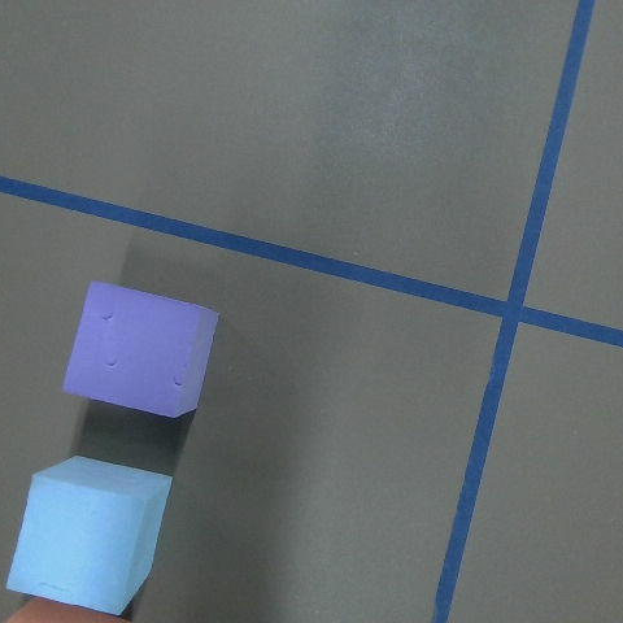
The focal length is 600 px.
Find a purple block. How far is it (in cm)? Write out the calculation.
Position in the image: (139, 349)
Edges: (127, 406), (154, 294)
Apparent size = √((154 − 127)² + (406 − 294)²) = 115 px
Physical size ≈ 6.0 cm
Distance from the camera = focal length × physical size / apparent size = 600 × 6.0 / 115 = 31.3 cm
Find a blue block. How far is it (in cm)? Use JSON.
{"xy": [90, 532], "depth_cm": 30.7}
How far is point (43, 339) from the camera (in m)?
0.376
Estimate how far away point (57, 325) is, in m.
0.376
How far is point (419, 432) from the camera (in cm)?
36.6
